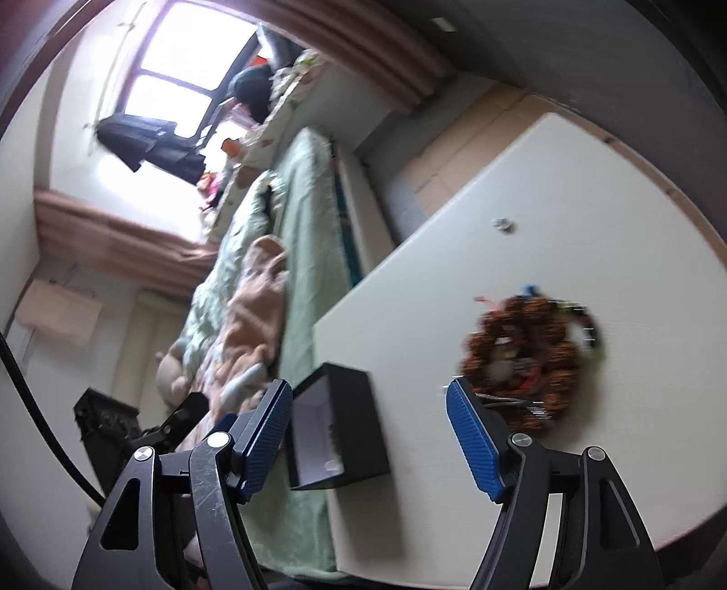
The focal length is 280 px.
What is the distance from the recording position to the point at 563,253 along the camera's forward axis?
0.168 m

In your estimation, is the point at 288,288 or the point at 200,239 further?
the point at 200,239

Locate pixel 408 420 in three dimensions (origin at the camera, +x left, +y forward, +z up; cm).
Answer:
(-3.8, 24.3, -9.8)

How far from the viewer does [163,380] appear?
1345 millimetres

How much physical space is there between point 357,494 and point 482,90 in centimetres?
148.8

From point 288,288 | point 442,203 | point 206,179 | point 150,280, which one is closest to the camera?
point 288,288

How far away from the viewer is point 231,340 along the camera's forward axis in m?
0.556

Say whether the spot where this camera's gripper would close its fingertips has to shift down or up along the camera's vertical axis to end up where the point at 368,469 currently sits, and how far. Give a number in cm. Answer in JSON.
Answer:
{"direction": "down", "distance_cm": 10.2}

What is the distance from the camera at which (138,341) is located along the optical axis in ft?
5.975

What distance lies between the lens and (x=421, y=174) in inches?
42.94

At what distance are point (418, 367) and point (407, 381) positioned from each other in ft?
0.058

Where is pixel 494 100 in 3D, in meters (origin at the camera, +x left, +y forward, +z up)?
(-0.538, 0.839, 0.901)

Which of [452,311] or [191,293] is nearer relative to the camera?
[452,311]

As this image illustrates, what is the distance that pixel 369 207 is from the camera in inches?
39.80

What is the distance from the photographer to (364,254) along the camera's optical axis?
74.7 centimetres

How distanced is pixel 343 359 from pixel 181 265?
2.061 meters

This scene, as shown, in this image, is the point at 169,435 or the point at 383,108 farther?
the point at 383,108

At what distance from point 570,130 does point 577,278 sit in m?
0.154

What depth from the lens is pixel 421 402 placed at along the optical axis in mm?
239

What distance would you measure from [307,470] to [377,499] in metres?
0.089

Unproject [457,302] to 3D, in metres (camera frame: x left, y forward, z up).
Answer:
(-0.080, 0.241, 0.009)

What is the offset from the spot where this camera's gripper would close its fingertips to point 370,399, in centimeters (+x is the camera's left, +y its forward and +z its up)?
(-0.2, 15.3, -5.3)

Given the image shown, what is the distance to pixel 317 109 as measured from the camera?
4.145 ft

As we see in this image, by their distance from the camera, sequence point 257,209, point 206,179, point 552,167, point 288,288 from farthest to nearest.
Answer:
point 206,179, point 257,209, point 288,288, point 552,167

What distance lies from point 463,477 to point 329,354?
0.803ft

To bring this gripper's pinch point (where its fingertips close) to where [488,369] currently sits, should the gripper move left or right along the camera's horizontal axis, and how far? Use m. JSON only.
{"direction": "right", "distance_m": 0.081}

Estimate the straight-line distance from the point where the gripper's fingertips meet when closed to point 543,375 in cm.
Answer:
11.3
